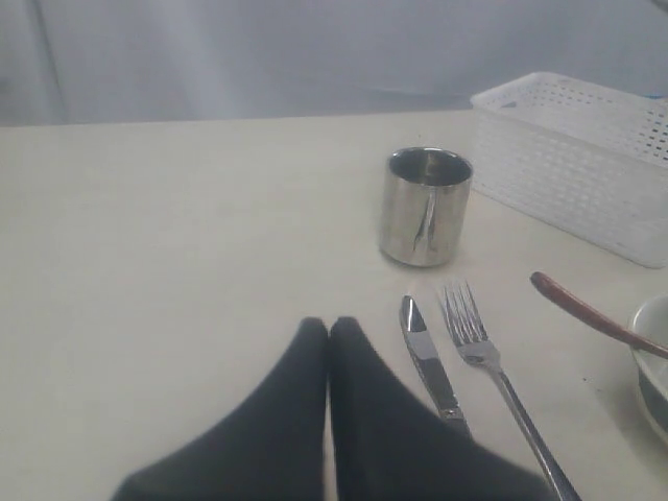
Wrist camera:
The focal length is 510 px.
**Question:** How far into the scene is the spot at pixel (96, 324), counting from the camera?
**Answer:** approx. 37.7 cm

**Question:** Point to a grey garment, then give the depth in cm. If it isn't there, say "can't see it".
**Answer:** can't see it

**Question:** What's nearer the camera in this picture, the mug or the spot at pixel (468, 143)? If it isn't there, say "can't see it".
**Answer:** the mug

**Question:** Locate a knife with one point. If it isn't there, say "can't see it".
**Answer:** (428, 360)

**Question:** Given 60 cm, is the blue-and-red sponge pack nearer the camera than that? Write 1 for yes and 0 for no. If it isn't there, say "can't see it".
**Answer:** can't see it

